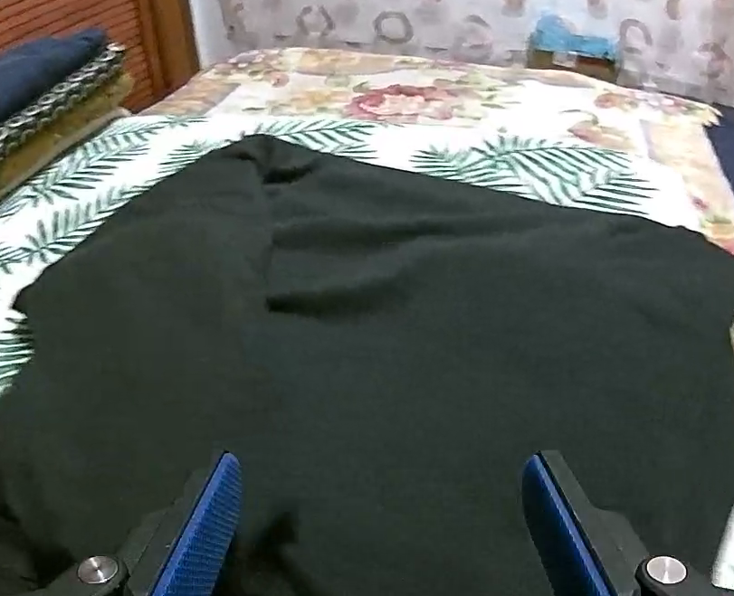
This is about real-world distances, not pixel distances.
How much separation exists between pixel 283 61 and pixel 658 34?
1.26 m

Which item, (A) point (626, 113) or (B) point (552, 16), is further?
(B) point (552, 16)

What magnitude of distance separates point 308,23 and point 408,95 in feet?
3.43

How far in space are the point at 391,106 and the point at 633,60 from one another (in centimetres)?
111.6

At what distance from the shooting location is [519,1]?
69.54 inches

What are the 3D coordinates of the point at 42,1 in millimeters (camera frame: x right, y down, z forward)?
(-627, -579, 877)

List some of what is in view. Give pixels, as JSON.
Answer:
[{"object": "black garment", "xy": [386, 353]}, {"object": "folded navy blanket", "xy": [24, 81]}]

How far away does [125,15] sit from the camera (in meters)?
1.13

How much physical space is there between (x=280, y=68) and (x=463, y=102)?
0.53m

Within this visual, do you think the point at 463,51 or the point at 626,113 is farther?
the point at 463,51

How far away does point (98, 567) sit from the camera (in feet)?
0.24

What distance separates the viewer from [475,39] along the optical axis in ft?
6.21

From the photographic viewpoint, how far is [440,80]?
1312 millimetres

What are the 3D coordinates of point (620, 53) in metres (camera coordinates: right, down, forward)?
(0.863, -0.851, 1.729)

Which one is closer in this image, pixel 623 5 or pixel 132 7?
pixel 132 7

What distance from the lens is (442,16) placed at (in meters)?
1.88

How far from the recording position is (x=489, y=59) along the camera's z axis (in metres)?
1.92

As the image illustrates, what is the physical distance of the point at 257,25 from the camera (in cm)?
208.7
